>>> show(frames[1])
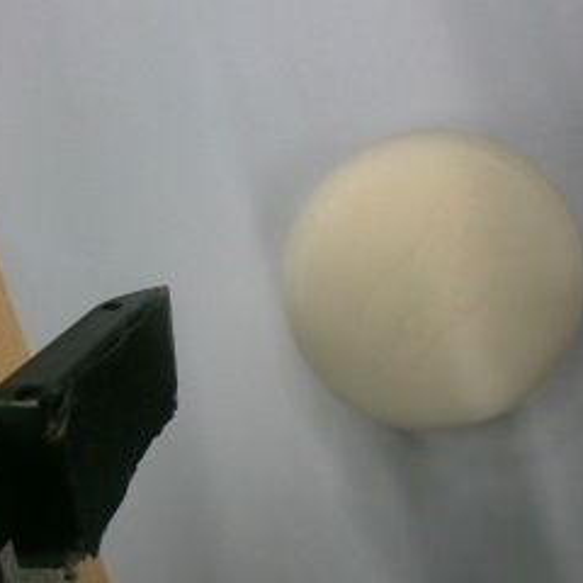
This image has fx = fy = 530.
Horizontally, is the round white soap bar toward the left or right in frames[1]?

right

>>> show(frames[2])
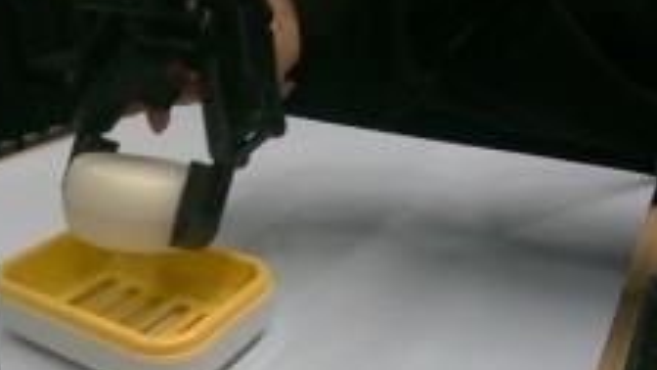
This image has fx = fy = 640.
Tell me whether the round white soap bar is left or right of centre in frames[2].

left

